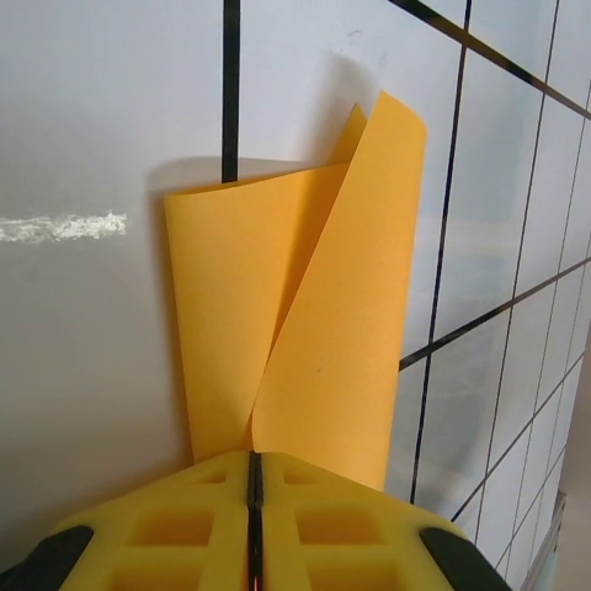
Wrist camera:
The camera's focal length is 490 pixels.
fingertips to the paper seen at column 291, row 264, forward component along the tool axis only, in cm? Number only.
2.1

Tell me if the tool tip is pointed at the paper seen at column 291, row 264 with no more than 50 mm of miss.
yep

